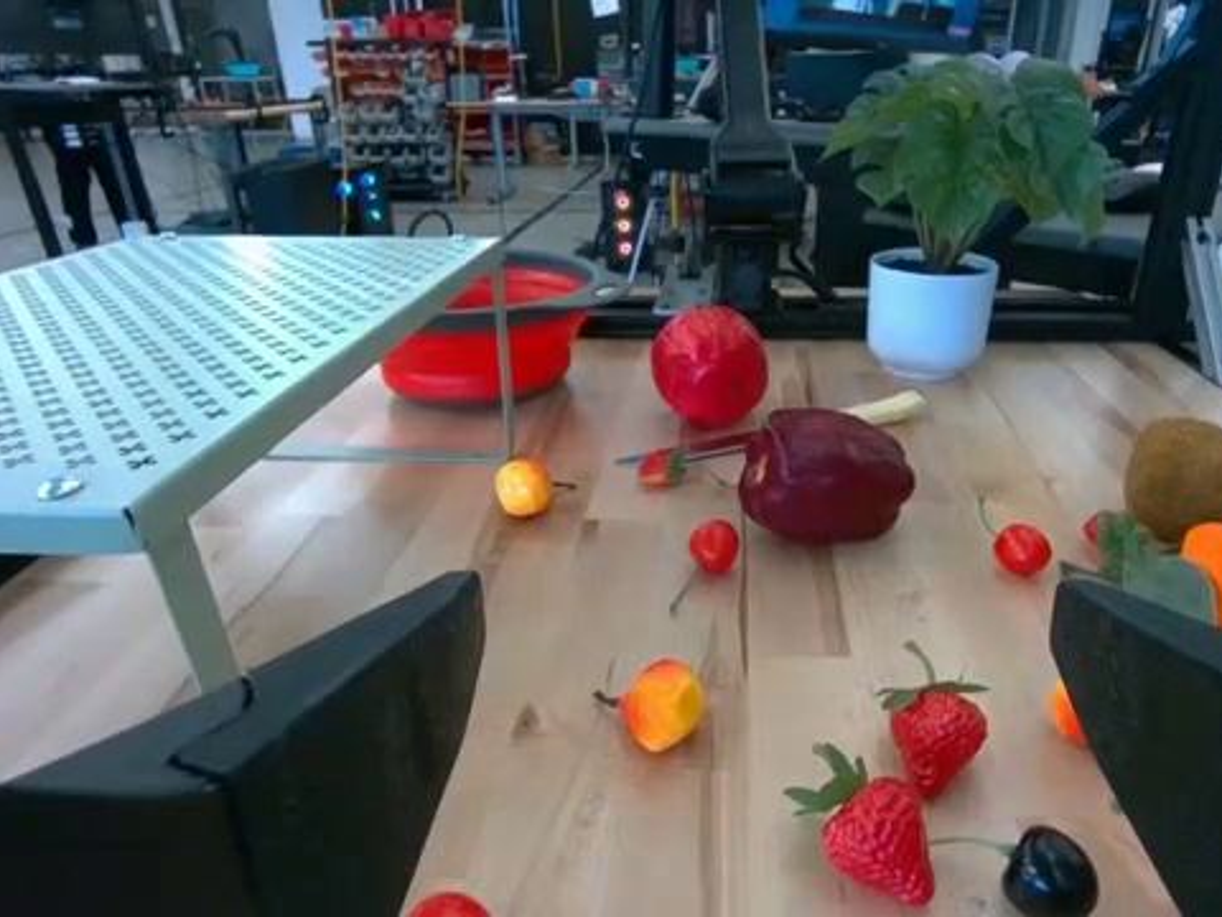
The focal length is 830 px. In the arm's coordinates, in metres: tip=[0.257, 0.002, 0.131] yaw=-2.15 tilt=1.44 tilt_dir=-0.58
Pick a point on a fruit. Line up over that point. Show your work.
Fruit: at (709, 362)
Where the gripper would land: below the picture
Gap right in the picture ≈ -0.005 m
Gap up in the picture ≈ 0.415 m
Picture right, in the arm's axes = (cos(yaw), sin(yaw)) = (cos(-2.15), sin(-2.15)) = (-0.547, -0.837)
Picture up, in the arm's axes = (-sin(yaw), cos(yaw)) = (0.837, -0.547)
Move = gap right × picture right + gap up × picture up = -0.005 × (-0.547, -0.837) + 0.415 × (0.837, -0.547) = (0.350, -0.223) m
Target = tip + move = (0.257, 0.002) + (0.350, -0.223) = (0.607, -0.221) m
Distance to move = √(0.350² + (-0.223)²) = 0.415 m
Lined up before the move (within 0.02 m)? 0.415 ≥ 0.02, so no
